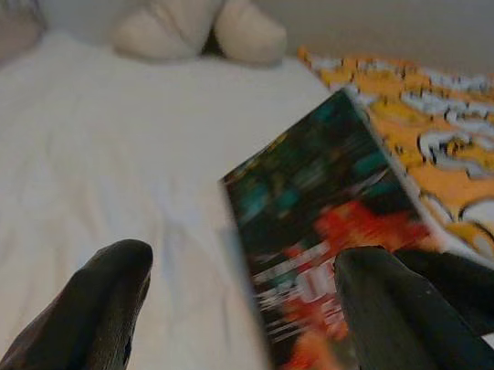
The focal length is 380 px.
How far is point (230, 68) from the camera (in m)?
0.951
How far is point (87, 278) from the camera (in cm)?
7.8
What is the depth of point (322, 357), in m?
0.254
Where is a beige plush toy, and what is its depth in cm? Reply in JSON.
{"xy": [167, 29], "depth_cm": 94.0}
